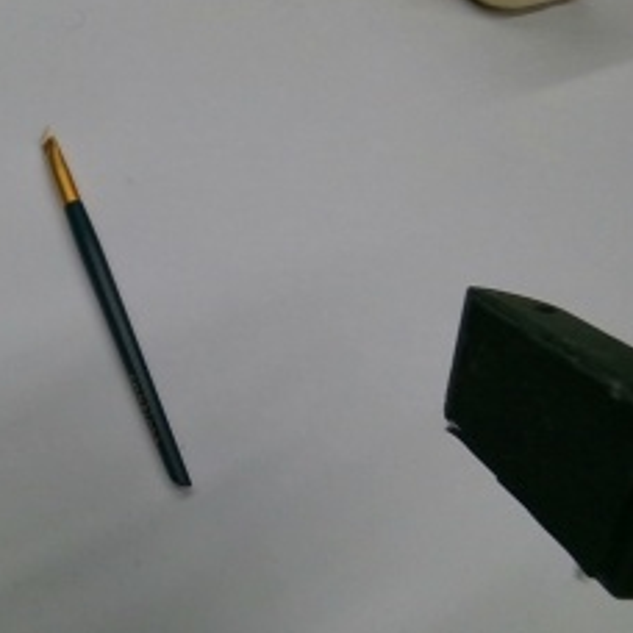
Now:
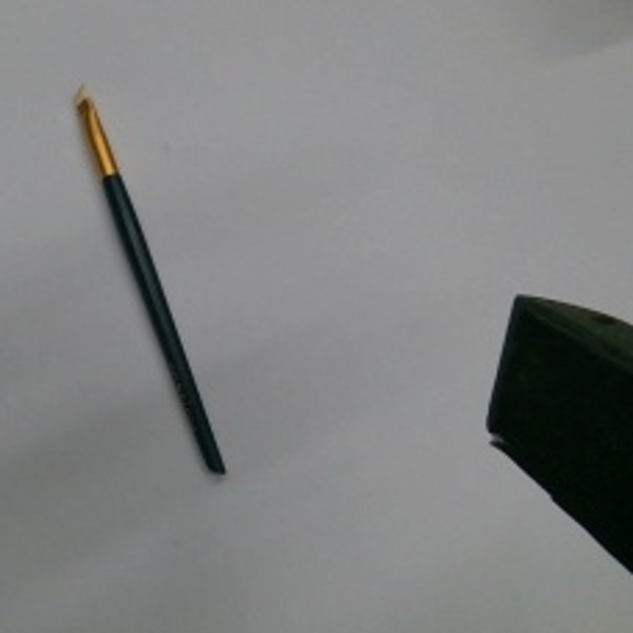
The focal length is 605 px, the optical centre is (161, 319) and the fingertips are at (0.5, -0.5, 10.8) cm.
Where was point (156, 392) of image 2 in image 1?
[117, 405]
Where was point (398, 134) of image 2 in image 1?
[352, 161]
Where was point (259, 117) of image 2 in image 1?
[217, 150]
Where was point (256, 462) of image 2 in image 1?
[224, 472]
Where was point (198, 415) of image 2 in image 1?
[160, 427]
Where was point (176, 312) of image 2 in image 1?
[137, 326]
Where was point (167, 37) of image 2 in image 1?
[129, 86]
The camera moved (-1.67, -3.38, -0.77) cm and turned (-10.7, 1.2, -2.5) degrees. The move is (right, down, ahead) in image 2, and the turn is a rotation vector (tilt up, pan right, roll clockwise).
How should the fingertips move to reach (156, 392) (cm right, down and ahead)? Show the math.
Same point in image 1: (117, 405)
Lens distortion: small
Corrected for the turn = (117, 405) rotated by (10.7, -1.2, 2.5) degrees = (103, 289)
Disparity in y = 289 − 392 = -103 px
Pixels from centre = 289 − 319 = -30 px
Depth = (focal length × move down − pixels from centre × move ahead) / disparity = (605 × (-3.38) − (-30) × (-0.77)) / (-103) = (-2044.9 − 23.1) / (-103) = -2068 / (-103) = 20.1 cm
Right of the camera = (x − centre x) × depth / focal length = (156 − 161) × 20.1 / 605 = -0.2 cm
Down from the camera = (y − centre y) × depth / focal length = (392 − 319) × 20.1 / 605 = 2.4 cm
From the fingertips = (right, down, depth) − fingertips = (-0.2, 2.4, 20.1) − (0.5, -0.5, 10.8) = (-0.7, 2.9, 9.3) cm
Between the fingers? no
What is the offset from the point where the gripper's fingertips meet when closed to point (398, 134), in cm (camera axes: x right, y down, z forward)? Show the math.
Same point in image 1: (352, 161)
Lens distortion: small
Corrected for the turn = (352, 161) rotated by (10.7, -1.2, 2.5) degrees = (360, 43)
Disparity in y = 43 − 134 = -91 px
Pixels from centre = 43 − 319 = -276 px
Depth = (focal length × move down − pixels from centre × move ahead) / disparity = (605 × (-3.38) − (-276) × (-0.77)) / (-91) = (-2044.9 − 212.52) / (-91) = -2257.42 / (-91) = 24.8 cm
Right of the camera = (x − centre x) × depth / focal length = (398 − 161) × 24.8 / 605 = 9.7 cm
Down from the camera = (y − centre y) × depth / focal length = (134 − 319) × 24.8 / 605 = -7.6 cm
From the fingertips = (right, down, depth) − fingertips = (9.7, -7.6, 24.8) − (0.5, -0.5, 10.8) = (9.2, -7.1, 14.0) cm
Between the fingers? no
